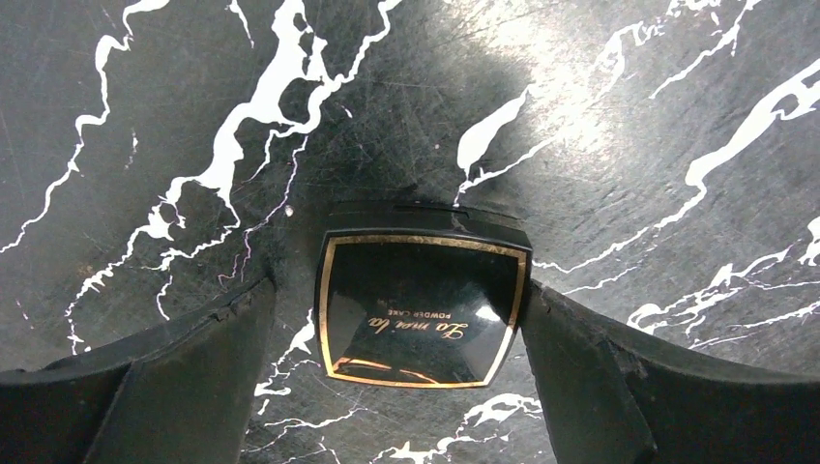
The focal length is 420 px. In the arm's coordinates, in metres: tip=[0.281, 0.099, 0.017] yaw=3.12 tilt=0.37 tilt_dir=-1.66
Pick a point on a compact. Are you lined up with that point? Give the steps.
Compact: at (423, 275)
Spot straight below the gripper: (395, 285)
Offset right in the picture ≈ 0.008 m
Offset up in the picture ≈ 0.016 m
Picture right, in the arm's axes = (cos(yaw), sin(yaw)) = (cos(3.12), sin(3.12)) = (-1.000, 0.022)
Picture up, in the arm's axes = (-sin(yaw), cos(yaw)) = (-0.022, -1.000)
Move = offset right * picture right + offset up * picture up = 0.008 * (-1.000, 0.022) + 0.016 * (-0.022, -1.000) = (-0.008, -0.016) m
New position = tip + move = (0.281, 0.099) + (-0.008, -0.016) = (0.273, 0.083) m
Length of the move = sqrt((-0.008)^2 + (-0.016)^2) = 0.018 m
Lined up (within 0.02 m)? 0.018 < 0.02, so yes
